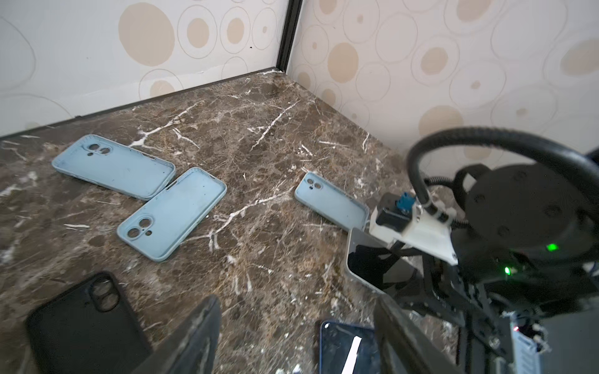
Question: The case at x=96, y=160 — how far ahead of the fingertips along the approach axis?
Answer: 10.1 inches.

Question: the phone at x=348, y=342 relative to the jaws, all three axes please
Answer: Right by 2.8 inches; down by 8.2 inches; forward by 3.9 inches.

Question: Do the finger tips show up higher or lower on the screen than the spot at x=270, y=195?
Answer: Lower.

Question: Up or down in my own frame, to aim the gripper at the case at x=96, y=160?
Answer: Down.

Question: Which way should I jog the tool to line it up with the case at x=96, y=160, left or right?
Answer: Left.

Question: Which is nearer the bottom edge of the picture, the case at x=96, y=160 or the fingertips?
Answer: The fingertips.

